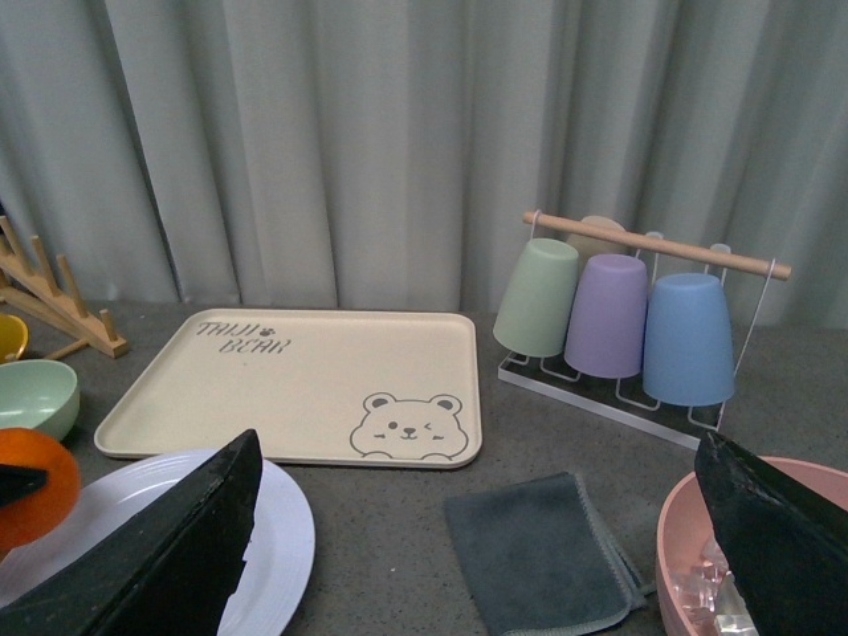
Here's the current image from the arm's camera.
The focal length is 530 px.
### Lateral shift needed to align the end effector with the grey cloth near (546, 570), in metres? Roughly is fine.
Maybe 0.08 metres right.

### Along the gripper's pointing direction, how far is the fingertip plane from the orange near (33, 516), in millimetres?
Approx. 159 millimetres.

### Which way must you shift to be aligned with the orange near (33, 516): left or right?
Left, judging by the image.

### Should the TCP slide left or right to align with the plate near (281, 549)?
Left for the plate near (281, 549).

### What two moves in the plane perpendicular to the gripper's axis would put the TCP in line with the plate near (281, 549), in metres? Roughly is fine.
To line the gripper up with the plate near (281, 549) in its own frame, it should move 0.11 metres left and 0.26 metres down.

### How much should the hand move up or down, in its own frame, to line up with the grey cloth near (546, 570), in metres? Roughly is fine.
You'd move 0.28 metres down.

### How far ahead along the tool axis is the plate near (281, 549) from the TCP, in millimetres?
The plate near (281, 549): 172 millimetres.

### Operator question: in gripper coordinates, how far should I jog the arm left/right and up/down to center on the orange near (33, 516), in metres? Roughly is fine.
It's 0.27 metres left and 0.21 metres down in the gripper's frame.

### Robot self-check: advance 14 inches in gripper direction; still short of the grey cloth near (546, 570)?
no

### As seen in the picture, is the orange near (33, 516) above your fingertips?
No.

